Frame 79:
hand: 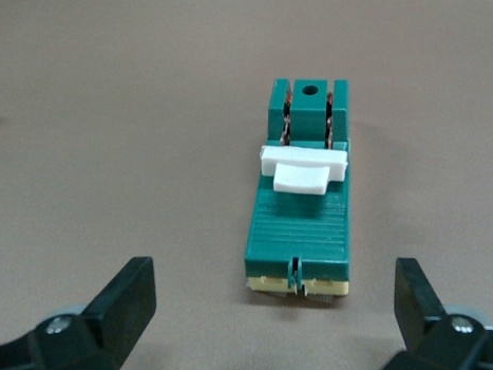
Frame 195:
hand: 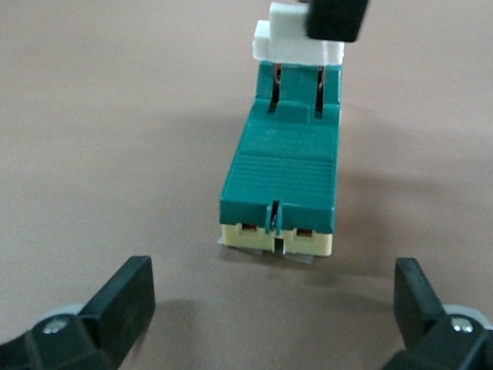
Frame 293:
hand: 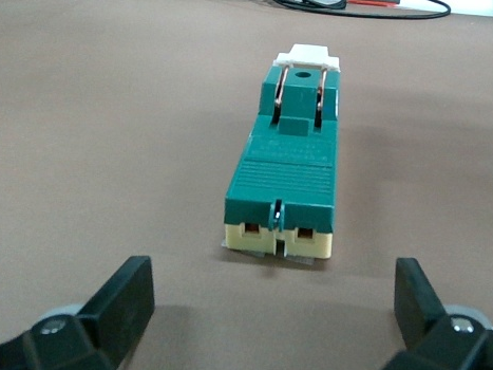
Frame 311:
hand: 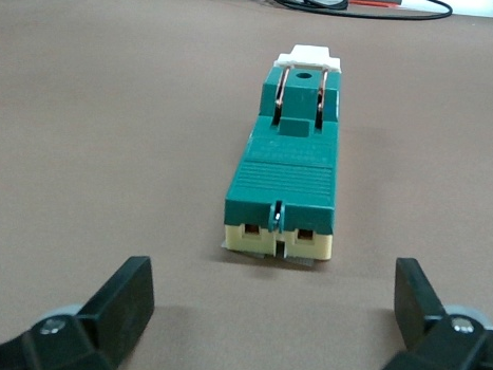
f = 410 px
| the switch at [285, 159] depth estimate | 18.4 cm |
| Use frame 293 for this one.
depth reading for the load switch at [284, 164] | 18.0 cm |
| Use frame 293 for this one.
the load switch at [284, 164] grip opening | 4.3 cm |
